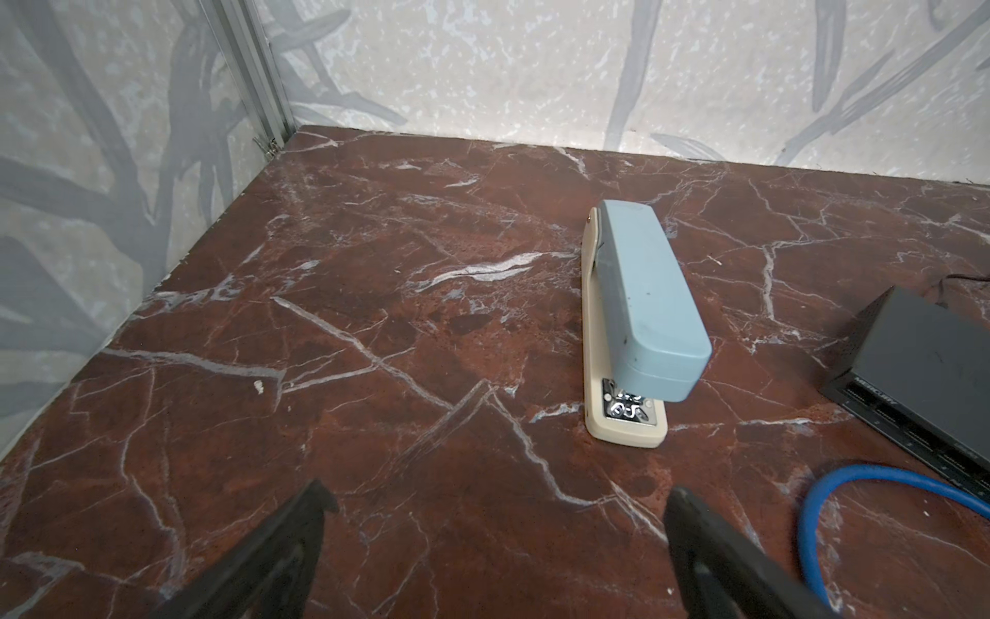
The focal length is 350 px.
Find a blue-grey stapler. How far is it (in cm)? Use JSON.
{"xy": [647, 346], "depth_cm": 13.8}
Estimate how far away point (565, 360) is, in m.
0.210
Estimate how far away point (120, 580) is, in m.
0.137
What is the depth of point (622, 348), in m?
0.149
